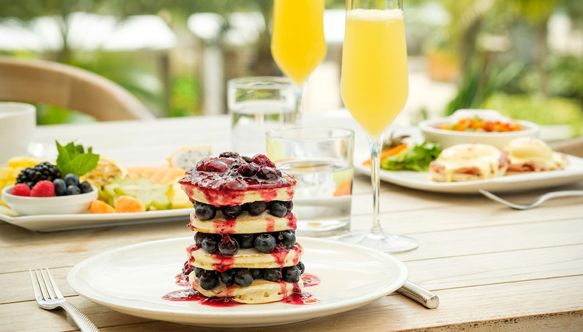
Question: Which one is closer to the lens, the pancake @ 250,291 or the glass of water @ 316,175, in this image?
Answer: pancake

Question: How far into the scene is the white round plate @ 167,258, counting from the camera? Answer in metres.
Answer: 0.892

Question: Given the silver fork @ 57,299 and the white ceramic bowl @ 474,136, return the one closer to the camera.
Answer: silver fork

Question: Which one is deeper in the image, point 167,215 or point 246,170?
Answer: point 167,215

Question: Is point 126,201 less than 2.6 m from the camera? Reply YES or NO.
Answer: YES

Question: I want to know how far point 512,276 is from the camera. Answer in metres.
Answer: 0.876

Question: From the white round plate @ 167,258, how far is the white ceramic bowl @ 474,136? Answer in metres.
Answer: 0.478

